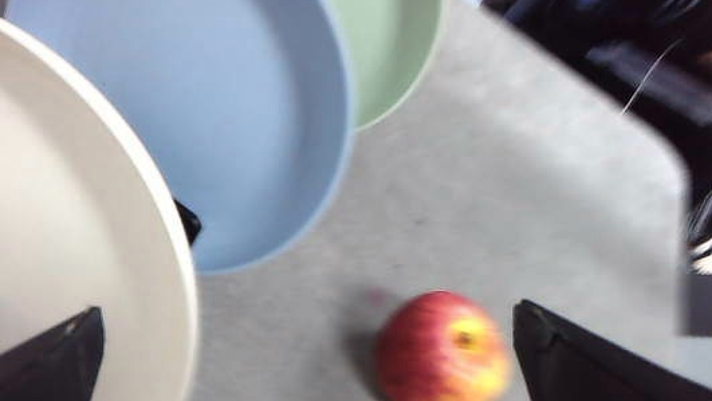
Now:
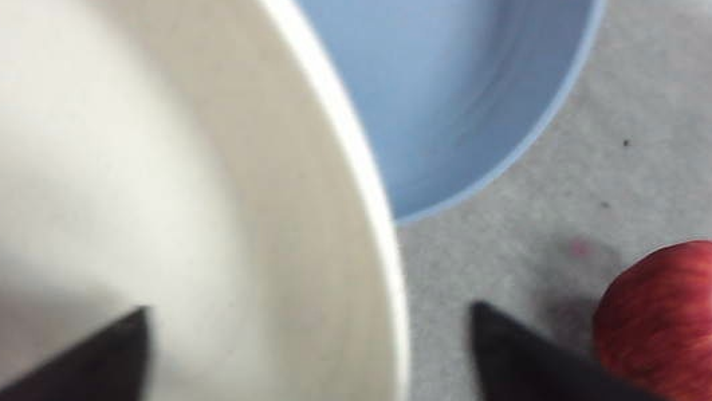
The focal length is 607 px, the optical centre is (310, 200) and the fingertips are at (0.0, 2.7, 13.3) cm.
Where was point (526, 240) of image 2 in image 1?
[337, 289]
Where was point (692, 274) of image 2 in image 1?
[424, 311]
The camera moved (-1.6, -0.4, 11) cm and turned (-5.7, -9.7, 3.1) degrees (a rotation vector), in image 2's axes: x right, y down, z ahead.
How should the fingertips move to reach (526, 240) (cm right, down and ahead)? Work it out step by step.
In image 1: (337, 289)
Lens distortion: small
With the camera's turn undone = (337, 289) rotated by (5.7, 9.7, -3.1) degrees = (444, 225)
Shift in x = 444 - 526 = -82 px
Pixels from centre = 444 - 310 = 134 px
Depth = (focal length * move right - pixels from centre * move ahead) / shift = (607 * (-1.6) - 134 * 11) / (-82) = (-971.2 - 1474) / (-82) = -2445.2 / (-82) = 29.8 cm
Right of the camera = (x - centre x) * depth / focal length = (526 - 310) * 29.8 / 607 = 10.6 cm
Down from the camera = (y - centre y) * depth / focal length = (240 - 200) * 29.8 / 607 = 2.0 cm
From the fingertips = (right, down, depth) - fingertips = (10.6, 2.0, 29.8) - (0.0, 2.7, 13.3) = (10.6, -0.7, 16.5) cm
Between the fingers? no
